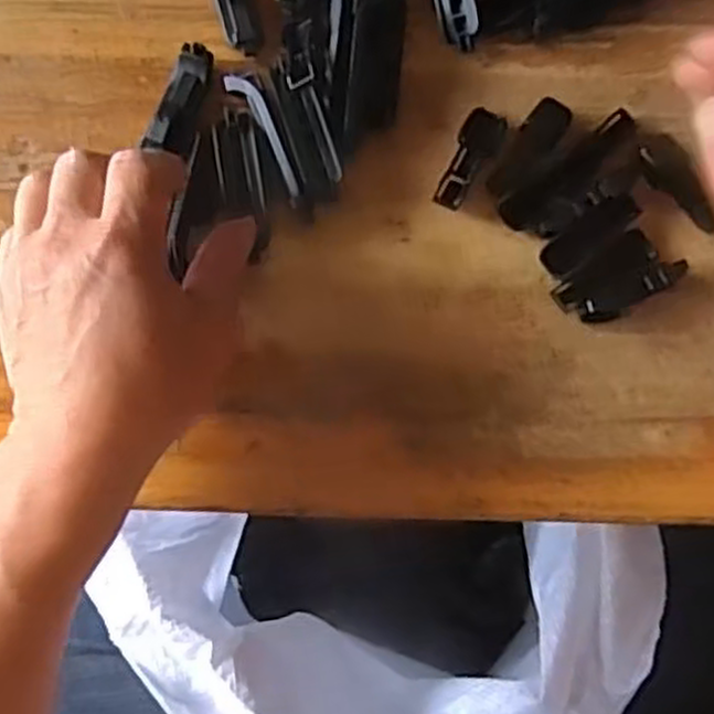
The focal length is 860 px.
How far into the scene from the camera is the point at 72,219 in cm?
30.6

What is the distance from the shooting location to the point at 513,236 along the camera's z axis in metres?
0.395

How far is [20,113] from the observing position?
0.388 metres

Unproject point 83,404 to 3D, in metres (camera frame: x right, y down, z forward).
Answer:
(-0.094, 0.016, 0.289)

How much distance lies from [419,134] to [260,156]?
7.8 cm

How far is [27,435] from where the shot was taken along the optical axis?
299 mm

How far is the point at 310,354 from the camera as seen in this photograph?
382mm

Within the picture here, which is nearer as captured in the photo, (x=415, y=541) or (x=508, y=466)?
(x=508, y=466)

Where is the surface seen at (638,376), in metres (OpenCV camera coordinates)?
(0.125, 0.008, 0.393)

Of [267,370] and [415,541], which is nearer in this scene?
[267,370]

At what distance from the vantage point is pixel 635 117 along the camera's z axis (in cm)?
40.8

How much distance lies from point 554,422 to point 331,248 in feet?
0.411

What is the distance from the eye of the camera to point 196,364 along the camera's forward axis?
0.312m

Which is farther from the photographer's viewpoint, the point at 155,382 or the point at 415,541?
the point at 415,541

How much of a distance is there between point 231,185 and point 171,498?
139mm

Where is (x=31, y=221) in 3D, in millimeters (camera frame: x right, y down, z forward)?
(-124, -52, 317)

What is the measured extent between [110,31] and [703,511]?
0.348 meters

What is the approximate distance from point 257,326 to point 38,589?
0.478 feet

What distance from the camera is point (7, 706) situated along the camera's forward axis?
30.4 centimetres

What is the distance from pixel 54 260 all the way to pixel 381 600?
49.9 cm

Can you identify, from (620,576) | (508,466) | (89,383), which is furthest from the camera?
(620,576)

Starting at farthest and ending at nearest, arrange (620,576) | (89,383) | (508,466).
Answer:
(620,576)
(508,466)
(89,383)

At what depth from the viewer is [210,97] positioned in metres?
0.385
